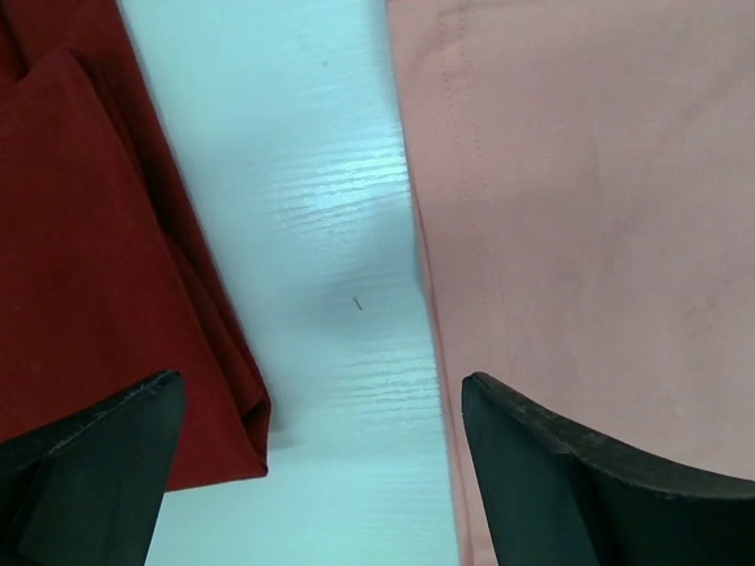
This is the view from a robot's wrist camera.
Operator: Is the pink cloth located at [581, 130] less than 30 centimeters from where the fingers end? Reply YES or NO.
Robot: YES
